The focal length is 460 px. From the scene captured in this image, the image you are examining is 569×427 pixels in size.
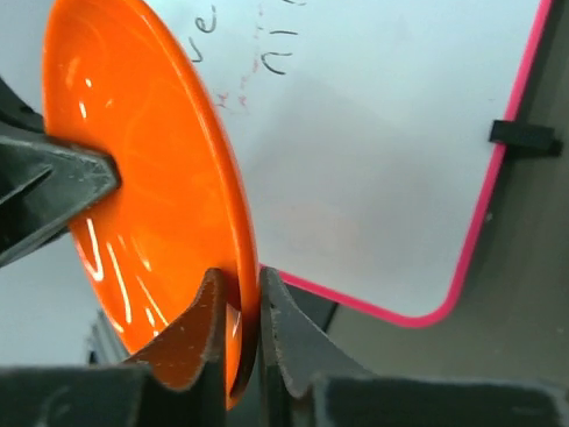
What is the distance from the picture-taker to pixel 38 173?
19.8cm

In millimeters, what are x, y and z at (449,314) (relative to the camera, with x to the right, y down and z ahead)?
(103, 63, 289)

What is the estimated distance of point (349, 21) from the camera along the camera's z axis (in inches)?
12.14

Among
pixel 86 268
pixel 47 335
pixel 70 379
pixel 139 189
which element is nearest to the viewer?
pixel 70 379

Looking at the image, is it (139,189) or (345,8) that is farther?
(345,8)

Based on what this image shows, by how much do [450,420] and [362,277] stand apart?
24.8 centimetres

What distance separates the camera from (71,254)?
0.790 m

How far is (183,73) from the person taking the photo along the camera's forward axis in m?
0.117

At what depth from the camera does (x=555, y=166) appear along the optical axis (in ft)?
0.876

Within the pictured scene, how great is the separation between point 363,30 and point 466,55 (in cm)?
6.7

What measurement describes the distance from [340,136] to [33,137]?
179 millimetres

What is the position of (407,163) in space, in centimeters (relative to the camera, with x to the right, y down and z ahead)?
(7.5, -3.0, 28.1)

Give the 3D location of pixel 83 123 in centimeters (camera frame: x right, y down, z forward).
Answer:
(-8.8, -3.9, 19.3)

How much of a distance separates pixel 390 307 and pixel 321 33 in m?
0.187

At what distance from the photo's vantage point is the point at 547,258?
0.835 feet

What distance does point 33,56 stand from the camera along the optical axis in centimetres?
68.4

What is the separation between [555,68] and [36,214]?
0.307m

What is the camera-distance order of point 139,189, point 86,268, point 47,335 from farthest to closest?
1. point 47,335
2. point 86,268
3. point 139,189

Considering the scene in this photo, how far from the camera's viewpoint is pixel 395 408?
0.107ft

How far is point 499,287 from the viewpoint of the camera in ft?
0.885

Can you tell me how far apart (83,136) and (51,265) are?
26.56 inches

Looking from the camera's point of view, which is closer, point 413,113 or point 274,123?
point 413,113

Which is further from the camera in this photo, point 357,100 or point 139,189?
point 357,100
